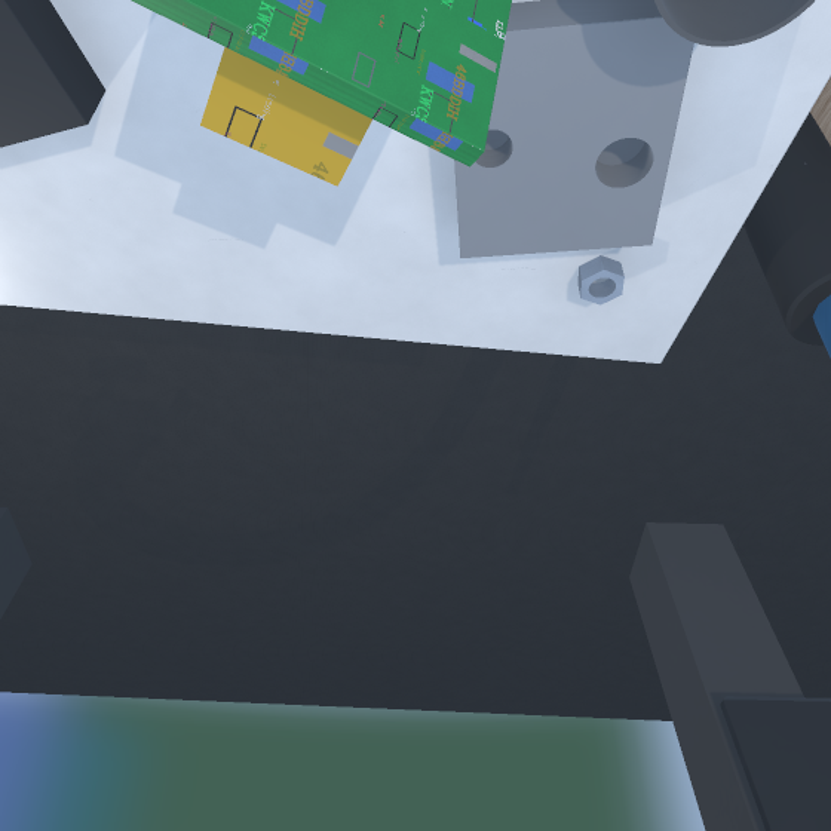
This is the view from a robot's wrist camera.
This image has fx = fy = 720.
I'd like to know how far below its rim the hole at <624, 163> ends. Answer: 1 inch.
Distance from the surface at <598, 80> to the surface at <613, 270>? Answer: 7 inches.
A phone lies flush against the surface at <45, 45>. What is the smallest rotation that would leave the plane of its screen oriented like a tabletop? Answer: 89°.
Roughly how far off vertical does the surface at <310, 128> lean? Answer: 90°.
